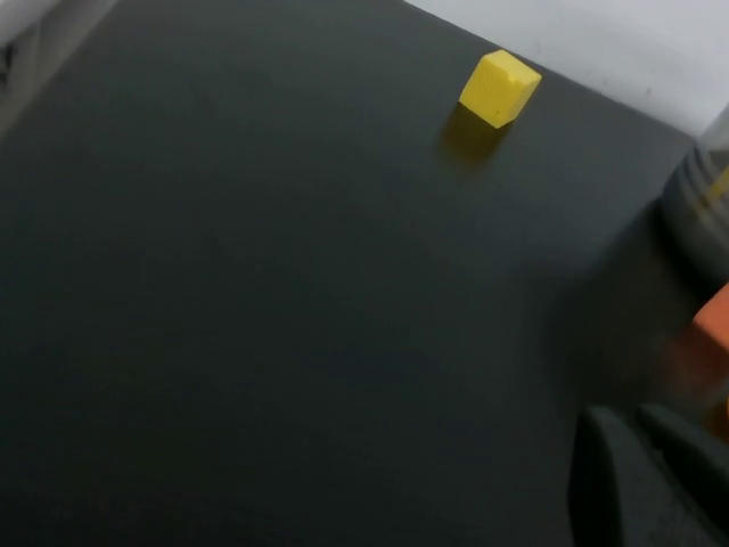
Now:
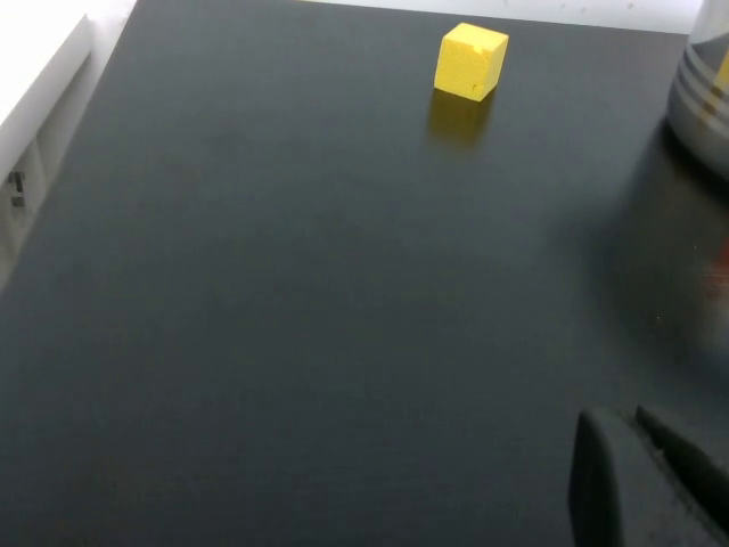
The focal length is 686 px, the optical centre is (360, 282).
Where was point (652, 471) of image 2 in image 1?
on the gripper
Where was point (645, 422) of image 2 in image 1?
on the gripper
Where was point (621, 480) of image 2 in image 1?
on the gripper
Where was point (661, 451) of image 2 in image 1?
on the gripper
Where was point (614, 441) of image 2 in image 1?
on the gripper
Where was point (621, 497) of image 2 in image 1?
on the gripper
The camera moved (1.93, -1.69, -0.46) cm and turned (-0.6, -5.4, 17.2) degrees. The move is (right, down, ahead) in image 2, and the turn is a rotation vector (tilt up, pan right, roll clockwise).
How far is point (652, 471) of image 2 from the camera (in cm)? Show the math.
In image 1: it moves with the camera, so can't triangulate
Depth ≈ 8.8 cm
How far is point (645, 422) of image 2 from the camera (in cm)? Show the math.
In image 1: it moves with the camera, so can't triangulate
Depth ≈ 10.4 cm
